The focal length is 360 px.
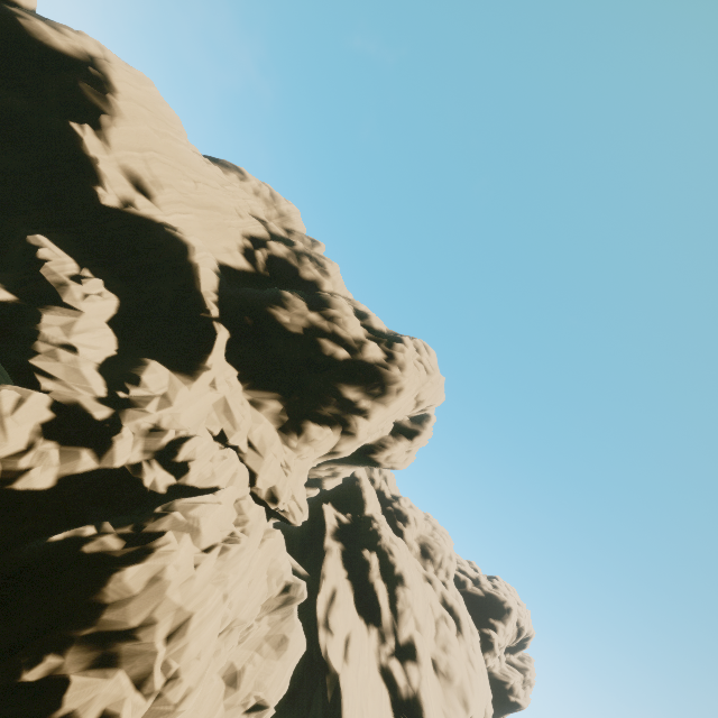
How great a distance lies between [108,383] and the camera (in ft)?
48.8

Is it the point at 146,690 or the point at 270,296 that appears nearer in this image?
the point at 146,690

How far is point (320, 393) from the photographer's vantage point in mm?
23406

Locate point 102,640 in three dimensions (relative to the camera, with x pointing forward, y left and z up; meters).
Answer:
(12.01, 8.57, -9.40)

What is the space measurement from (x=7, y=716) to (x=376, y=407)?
19968 mm

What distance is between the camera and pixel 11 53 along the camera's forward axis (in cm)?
2088

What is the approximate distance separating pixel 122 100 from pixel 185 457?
22.7m

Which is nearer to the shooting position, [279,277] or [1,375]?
[1,375]

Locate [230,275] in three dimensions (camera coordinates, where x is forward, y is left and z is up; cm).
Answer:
(2578, 922, 600)

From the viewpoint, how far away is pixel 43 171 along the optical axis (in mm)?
19875

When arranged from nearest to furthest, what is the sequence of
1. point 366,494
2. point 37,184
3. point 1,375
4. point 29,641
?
point 29,641 < point 1,375 < point 37,184 < point 366,494

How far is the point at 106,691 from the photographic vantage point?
39.5 feet

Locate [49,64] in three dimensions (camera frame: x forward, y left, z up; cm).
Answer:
(2144, 1846, 1759)

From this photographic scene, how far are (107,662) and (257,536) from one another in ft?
19.7

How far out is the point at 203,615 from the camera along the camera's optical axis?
1357 cm

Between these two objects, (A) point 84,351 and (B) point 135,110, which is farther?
(B) point 135,110

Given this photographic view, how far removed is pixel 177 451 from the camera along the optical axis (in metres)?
14.7

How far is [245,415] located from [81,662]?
1065 centimetres

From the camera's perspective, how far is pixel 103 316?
17234 millimetres

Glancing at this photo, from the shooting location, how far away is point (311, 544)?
37375mm

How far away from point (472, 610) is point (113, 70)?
72578mm

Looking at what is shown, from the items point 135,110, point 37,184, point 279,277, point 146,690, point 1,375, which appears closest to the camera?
point 146,690

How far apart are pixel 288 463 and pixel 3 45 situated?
1155 inches
